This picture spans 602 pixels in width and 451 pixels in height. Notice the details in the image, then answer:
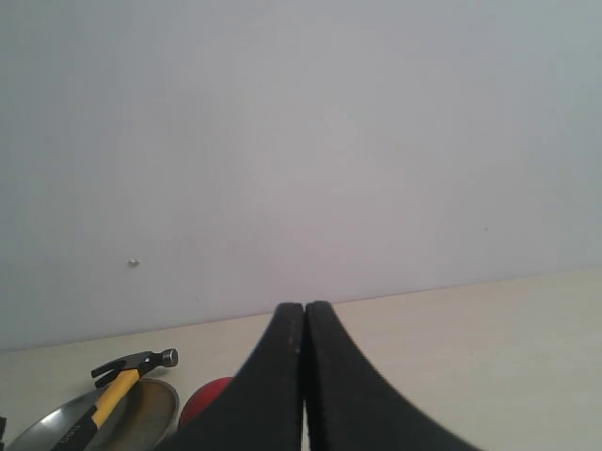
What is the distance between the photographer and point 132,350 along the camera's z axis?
2.429ft

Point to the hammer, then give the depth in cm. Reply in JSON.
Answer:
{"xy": [118, 390], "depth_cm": 55.1}

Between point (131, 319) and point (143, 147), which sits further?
point (131, 319)

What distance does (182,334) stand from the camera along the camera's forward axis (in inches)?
29.79

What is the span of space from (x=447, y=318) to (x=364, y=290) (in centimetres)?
13.9

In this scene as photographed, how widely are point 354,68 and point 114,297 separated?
54.6 cm

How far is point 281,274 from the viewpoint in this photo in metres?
0.723

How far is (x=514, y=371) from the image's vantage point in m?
0.473

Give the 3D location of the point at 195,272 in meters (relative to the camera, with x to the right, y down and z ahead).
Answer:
(-0.169, 0.107, 0.750)

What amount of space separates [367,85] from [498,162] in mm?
198

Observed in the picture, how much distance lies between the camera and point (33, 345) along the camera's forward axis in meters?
0.861

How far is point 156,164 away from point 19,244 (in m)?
0.303

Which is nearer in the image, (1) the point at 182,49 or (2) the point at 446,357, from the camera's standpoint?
(2) the point at 446,357

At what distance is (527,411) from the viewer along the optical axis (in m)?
0.419

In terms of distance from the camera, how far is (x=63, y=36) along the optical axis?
2.147ft

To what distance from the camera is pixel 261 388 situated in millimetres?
78

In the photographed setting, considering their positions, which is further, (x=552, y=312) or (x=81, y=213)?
(x=81, y=213)

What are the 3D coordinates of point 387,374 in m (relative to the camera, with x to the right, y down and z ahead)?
(0.097, 0.186, 0.517)
